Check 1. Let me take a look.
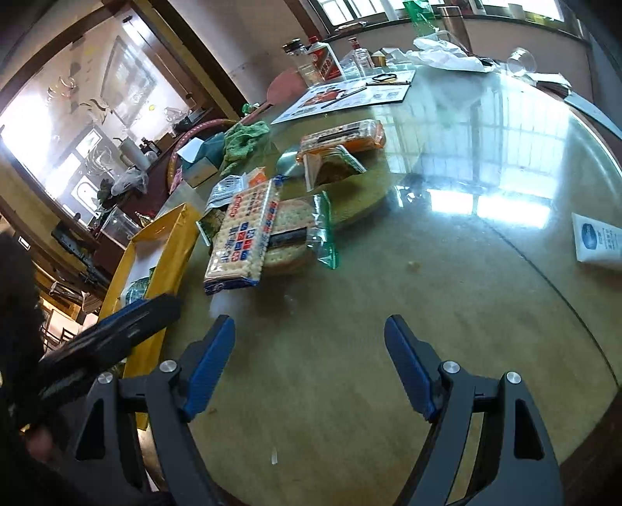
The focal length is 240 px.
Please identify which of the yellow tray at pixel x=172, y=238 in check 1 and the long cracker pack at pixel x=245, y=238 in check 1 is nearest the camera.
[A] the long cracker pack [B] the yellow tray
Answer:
[A] the long cracker pack
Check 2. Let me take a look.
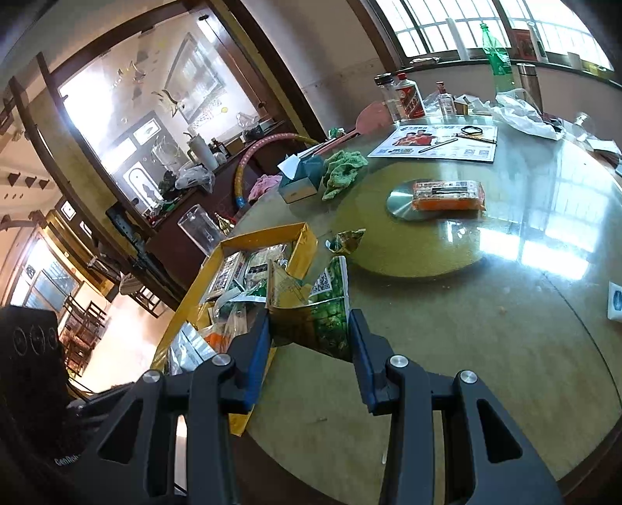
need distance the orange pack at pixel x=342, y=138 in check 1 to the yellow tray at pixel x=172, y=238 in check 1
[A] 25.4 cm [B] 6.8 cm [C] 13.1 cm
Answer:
[A] 25.4 cm
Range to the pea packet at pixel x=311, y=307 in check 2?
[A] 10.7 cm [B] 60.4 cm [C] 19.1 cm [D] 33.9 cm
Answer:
[A] 10.7 cm
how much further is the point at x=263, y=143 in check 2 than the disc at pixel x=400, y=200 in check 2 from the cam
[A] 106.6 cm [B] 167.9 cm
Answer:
[A] 106.6 cm
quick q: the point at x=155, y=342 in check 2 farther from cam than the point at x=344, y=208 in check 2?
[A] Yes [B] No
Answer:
[A] Yes
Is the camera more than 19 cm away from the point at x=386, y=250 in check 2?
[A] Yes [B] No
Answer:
[A] Yes
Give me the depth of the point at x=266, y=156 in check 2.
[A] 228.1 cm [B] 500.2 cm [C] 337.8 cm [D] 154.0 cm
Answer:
[D] 154.0 cm
